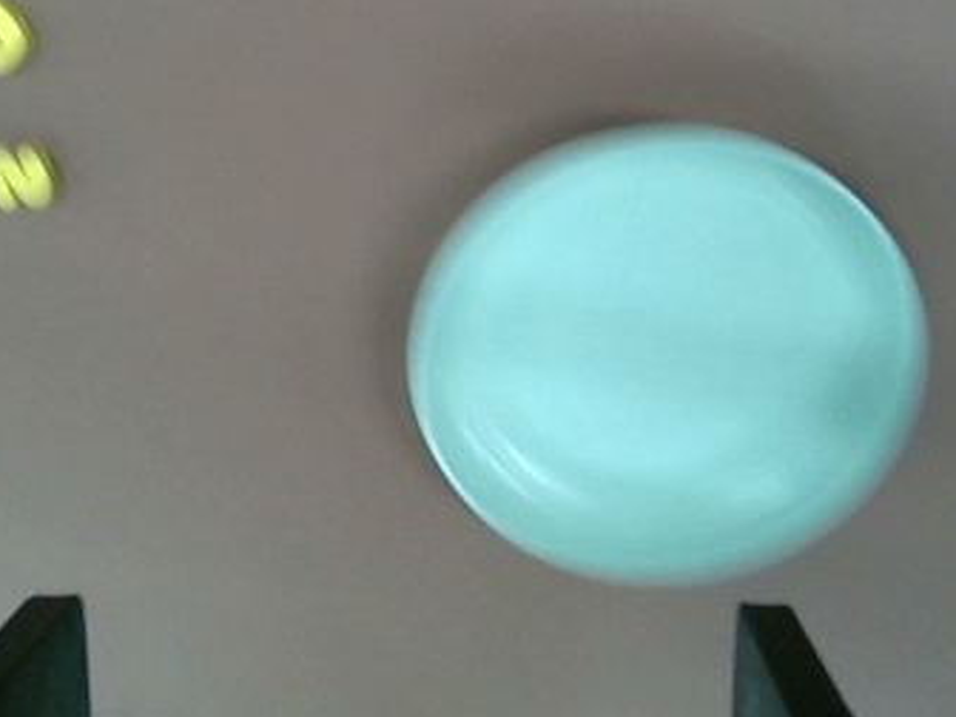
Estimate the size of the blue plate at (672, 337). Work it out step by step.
Actual span ≈ 20.2 cm
Opposite edges: (408, 354), (926, 354)
Span in pixels = 926 - 408 = 518 px
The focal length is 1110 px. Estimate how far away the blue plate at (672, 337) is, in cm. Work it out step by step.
Distance = focal length × actual span / span in pixels = 1110 × 20.2 / 518 = 43.3 cm
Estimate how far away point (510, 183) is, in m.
0.406
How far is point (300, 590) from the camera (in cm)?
50.6
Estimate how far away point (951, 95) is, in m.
0.415
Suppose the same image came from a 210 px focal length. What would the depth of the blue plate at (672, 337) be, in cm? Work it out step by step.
Distance = focal length × actual span / span in pixels = 210 × 20.2 / 518 = 8.2 cm
